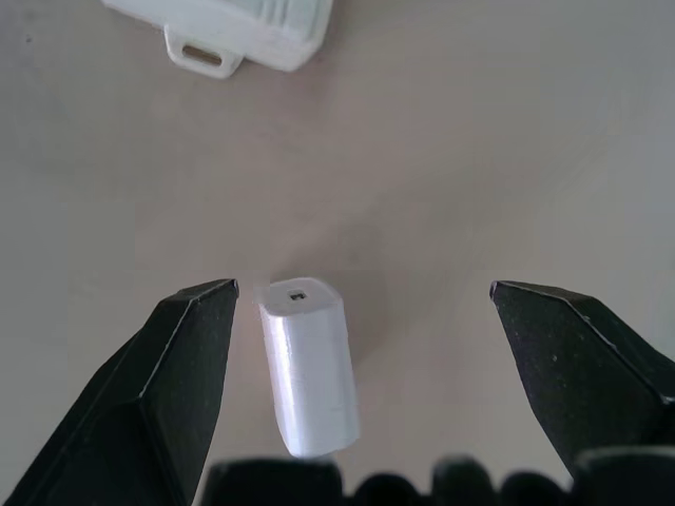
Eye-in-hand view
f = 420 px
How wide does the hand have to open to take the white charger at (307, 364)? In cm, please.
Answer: 2.5
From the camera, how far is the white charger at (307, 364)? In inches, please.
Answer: 4.8
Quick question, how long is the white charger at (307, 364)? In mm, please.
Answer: 57
